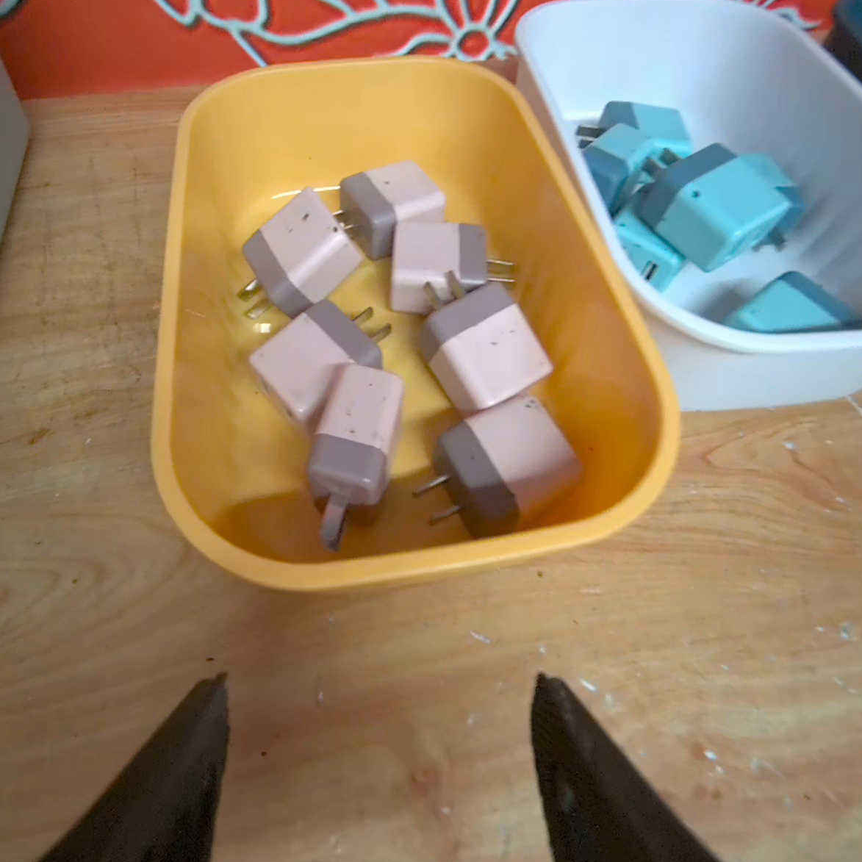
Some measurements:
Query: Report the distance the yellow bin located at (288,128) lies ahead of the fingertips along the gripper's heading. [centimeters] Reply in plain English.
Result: About 24.3 cm along the axis.
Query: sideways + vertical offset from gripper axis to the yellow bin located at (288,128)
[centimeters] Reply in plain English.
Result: Shift 4.5 cm left and 10.0 cm up.
